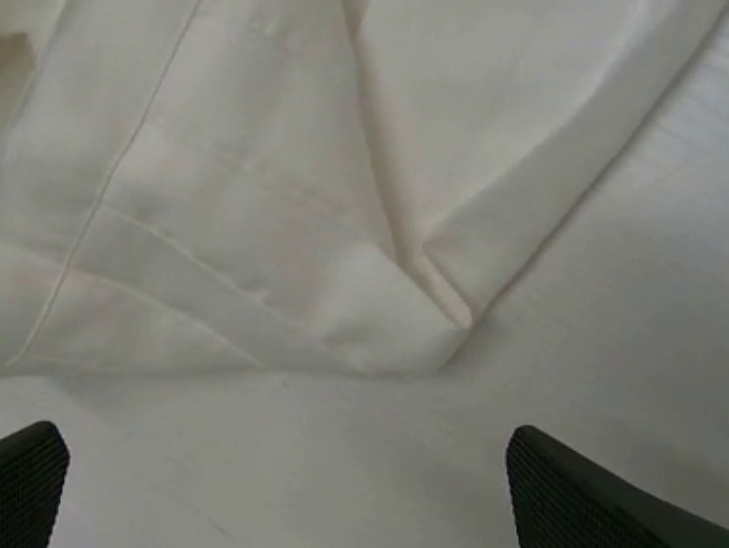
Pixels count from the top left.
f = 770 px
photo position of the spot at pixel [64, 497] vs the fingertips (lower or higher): Lower.
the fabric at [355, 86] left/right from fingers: Right by 0.019 metres.
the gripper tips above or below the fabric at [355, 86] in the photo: Below.
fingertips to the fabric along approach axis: 0.146 metres.
